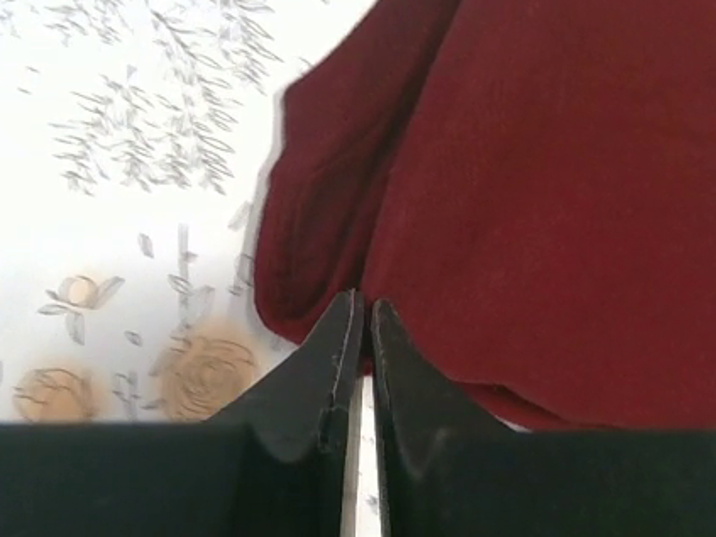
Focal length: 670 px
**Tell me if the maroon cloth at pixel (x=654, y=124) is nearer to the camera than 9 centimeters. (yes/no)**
No.

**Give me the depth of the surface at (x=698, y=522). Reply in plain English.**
The depth at the surface at (x=698, y=522) is 3.1 centimeters.

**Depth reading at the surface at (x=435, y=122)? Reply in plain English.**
The surface at (x=435, y=122) has a depth from the camera of 18.9 centimeters.

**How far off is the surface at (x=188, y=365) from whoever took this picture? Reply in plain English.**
Relative to the camera, the surface at (x=188, y=365) sits at a depth of 18.4 centimeters.

